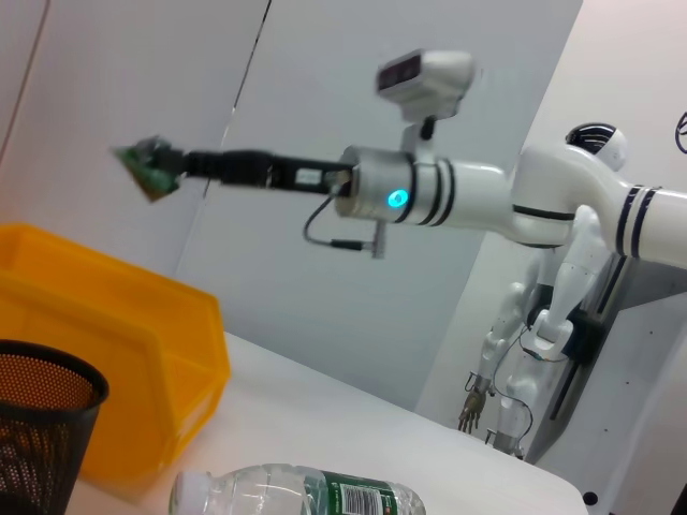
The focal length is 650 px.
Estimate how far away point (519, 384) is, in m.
1.962
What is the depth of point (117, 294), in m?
0.566
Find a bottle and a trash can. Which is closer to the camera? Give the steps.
Bottle: pixel (263, 488), depth ≈ 43.7 cm
Trash can: pixel (54, 392), depth ≈ 38.5 cm
Depths: 38.5 < 43.7
Closer: trash can
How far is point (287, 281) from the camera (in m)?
0.949
